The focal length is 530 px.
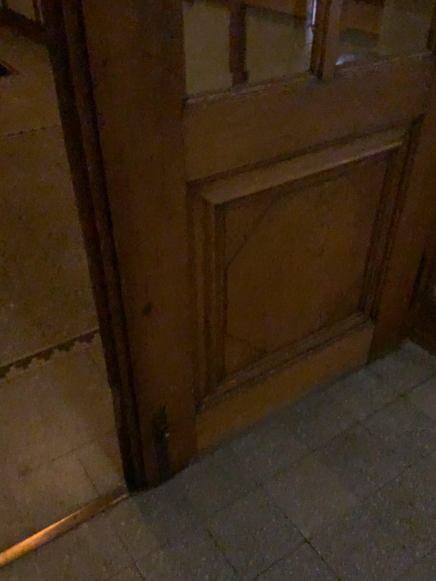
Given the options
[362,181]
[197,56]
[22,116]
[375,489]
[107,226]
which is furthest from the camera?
[22,116]

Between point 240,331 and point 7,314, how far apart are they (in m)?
1.19

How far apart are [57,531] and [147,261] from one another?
81 cm

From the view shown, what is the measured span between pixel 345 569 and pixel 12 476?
95 centimetres

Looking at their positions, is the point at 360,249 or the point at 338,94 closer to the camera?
the point at 338,94

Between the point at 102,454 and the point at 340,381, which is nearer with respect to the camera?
the point at 102,454

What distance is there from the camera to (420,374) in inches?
73.8

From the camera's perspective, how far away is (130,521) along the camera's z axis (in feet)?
4.76

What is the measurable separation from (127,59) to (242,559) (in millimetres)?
1186

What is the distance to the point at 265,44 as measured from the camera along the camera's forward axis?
2.92m

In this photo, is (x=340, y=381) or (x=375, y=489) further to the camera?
(x=340, y=381)

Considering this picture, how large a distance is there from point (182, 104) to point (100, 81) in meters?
0.17

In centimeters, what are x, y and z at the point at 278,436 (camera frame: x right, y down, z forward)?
(19, 46, 167)

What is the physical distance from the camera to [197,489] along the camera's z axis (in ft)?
5.00

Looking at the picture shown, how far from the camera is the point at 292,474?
1.56m

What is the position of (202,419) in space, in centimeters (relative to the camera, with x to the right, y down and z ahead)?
(-4, 37, 152)

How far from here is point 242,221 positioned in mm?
1223

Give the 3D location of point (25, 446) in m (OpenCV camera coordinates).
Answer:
(-0.59, 0.48, 1.65)

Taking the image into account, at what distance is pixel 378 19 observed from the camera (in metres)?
2.27

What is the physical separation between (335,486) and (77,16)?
133 centimetres

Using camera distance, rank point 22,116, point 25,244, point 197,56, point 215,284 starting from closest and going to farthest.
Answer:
point 215,284 → point 25,244 → point 197,56 → point 22,116

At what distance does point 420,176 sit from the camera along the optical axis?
1512 millimetres

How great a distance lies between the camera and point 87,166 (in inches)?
37.5
